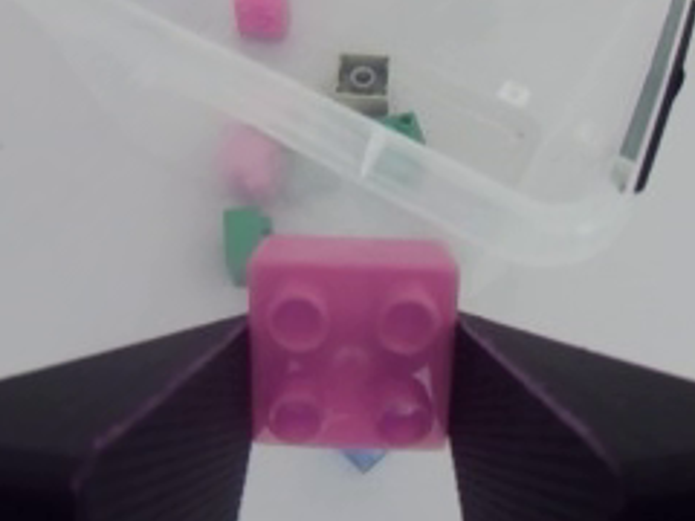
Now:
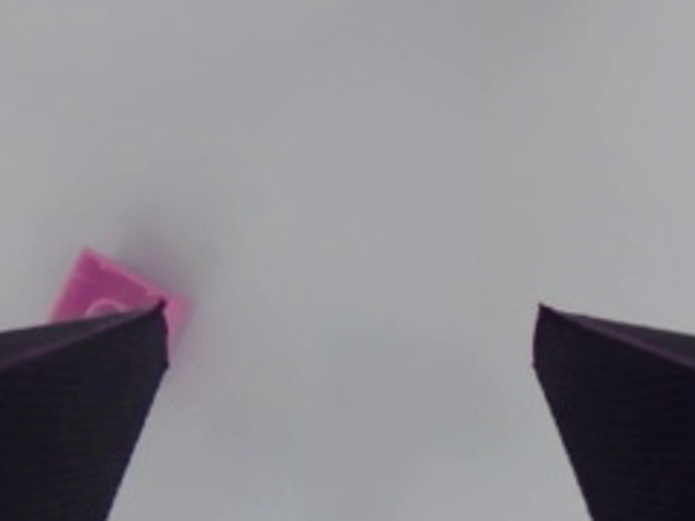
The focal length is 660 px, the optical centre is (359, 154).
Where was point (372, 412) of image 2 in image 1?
out of view
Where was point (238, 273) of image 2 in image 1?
out of view
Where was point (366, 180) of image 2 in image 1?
out of view
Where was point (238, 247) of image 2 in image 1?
out of view
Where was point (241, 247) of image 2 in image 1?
out of view
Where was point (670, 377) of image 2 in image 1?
on the gripper
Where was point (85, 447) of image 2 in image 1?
on the gripper
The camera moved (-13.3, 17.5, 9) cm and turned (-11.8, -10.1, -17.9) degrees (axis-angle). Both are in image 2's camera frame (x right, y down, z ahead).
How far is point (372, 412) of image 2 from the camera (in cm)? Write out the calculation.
Same point in image 1: out of view, so can't triangulate
Depth by eye ≈ 18.1 cm
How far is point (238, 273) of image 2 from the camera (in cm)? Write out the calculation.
Same point in image 1: out of view, so can't triangulate
Depth by eye ≈ 19.3 cm
